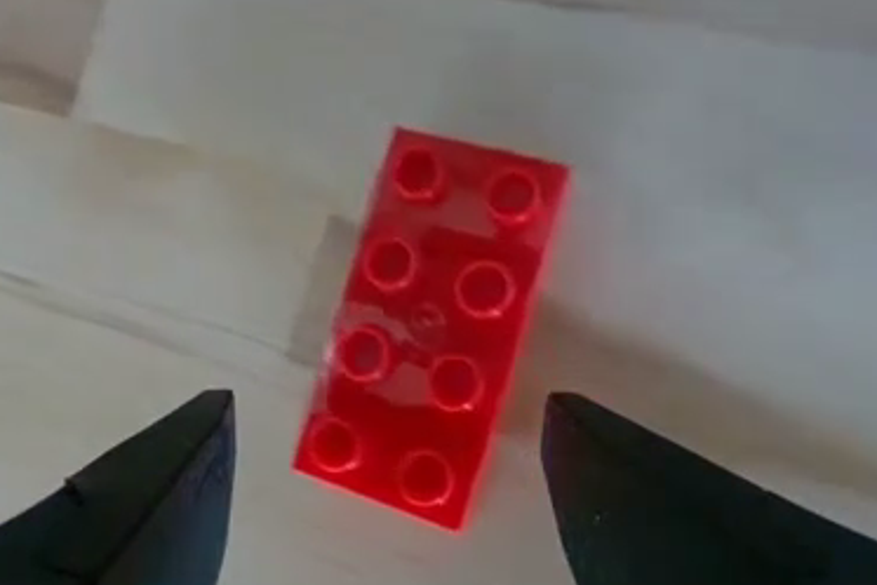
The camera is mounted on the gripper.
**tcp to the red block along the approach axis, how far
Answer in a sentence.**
The approach depth from the fingertips to the red block is about 2.0 cm.

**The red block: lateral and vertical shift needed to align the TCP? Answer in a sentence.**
Aligning the claw with the red block in the gripper's own frame takes 0.7 cm right and 0.8 cm up.

